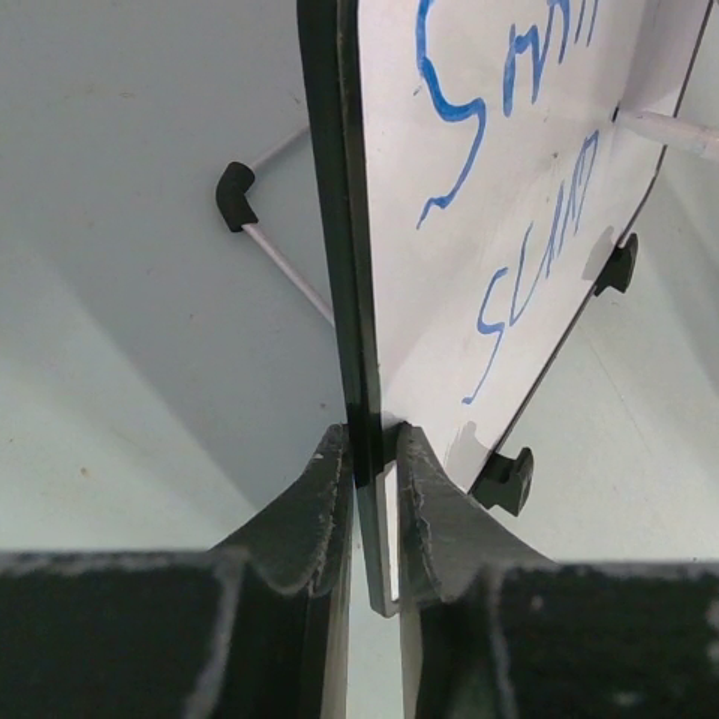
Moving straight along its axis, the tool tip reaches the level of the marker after 4.3 in.
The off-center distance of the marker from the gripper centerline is 4.4 in to the right.
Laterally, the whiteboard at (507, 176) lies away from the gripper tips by 1.2 in to the right.
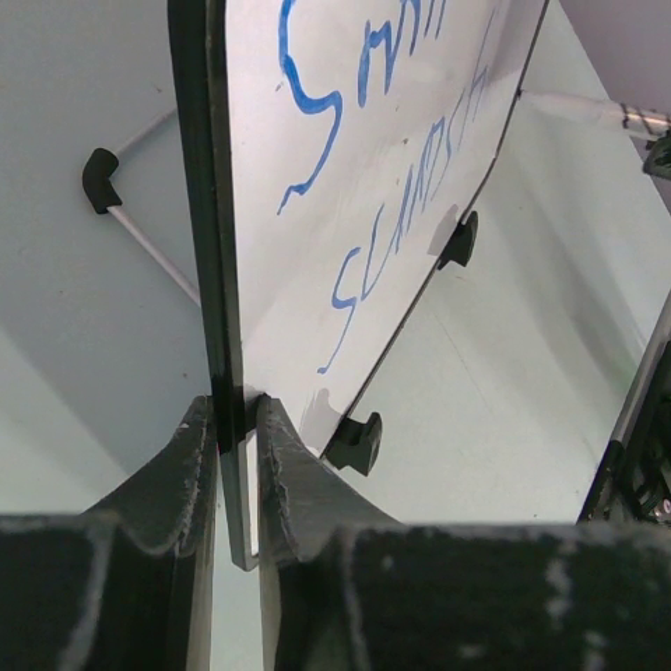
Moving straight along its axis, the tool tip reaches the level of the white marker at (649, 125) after 4.9 in.
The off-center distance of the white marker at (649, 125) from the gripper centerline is 6.0 in to the right.
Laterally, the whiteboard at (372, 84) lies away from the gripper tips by 1.2 in to the right.
